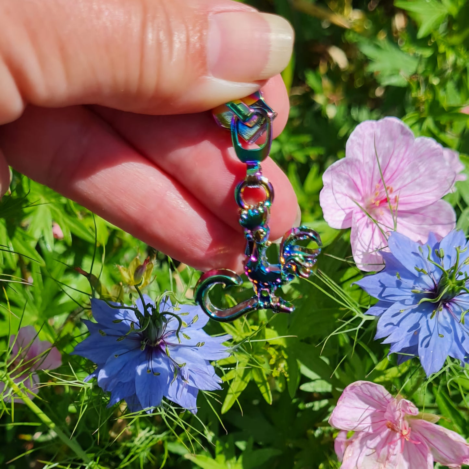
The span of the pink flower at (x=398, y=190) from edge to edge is 3.5 cm.
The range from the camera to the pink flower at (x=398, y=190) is 19.2 cm.
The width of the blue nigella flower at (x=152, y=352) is 3.5 cm.
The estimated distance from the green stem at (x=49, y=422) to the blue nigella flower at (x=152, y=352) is 3.0 cm.
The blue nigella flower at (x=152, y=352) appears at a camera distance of 17.1 cm.
